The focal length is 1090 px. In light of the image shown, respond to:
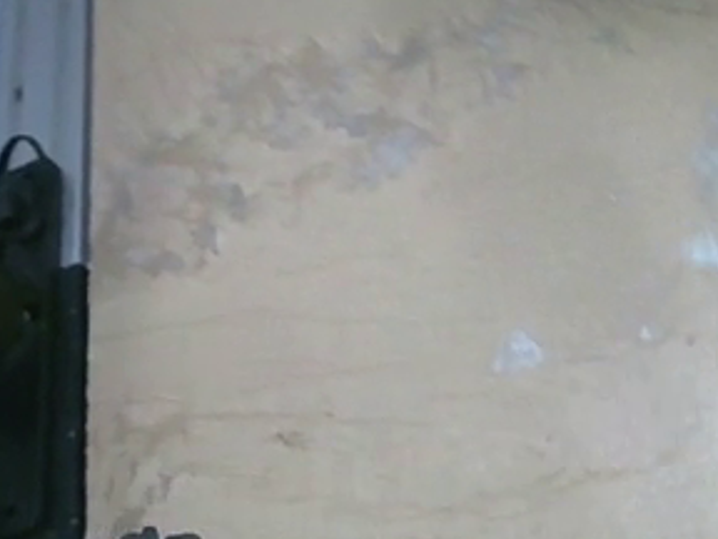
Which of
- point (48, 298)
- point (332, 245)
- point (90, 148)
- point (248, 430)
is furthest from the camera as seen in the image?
point (90, 148)

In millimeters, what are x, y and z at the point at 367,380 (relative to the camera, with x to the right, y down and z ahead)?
(2, 41, 404)

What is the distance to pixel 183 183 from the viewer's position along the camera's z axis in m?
0.497

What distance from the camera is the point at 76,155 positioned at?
537mm

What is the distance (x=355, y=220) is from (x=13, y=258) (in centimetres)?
17.2

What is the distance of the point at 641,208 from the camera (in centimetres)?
39.5

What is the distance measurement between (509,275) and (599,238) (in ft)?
0.107

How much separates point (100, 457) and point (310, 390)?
9.6 cm

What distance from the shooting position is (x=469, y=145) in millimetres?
439

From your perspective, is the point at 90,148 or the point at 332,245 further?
the point at 90,148

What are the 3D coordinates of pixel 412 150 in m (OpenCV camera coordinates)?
(0.019, -0.047, 0.450)

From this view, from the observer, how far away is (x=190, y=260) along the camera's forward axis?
1.544ft

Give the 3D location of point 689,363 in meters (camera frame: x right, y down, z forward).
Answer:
(0.101, 0.030, 0.360)

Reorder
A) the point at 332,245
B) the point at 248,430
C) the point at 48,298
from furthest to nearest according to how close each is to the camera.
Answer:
the point at 48,298 → the point at 332,245 → the point at 248,430

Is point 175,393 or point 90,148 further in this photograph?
point 90,148

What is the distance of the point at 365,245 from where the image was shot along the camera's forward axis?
435mm

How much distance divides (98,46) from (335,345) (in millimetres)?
258

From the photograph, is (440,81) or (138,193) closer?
(440,81)

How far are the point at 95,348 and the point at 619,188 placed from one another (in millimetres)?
225

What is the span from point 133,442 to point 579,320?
181mm

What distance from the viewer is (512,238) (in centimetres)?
40.9

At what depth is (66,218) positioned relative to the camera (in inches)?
20.25

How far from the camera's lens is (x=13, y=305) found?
463 millimetres
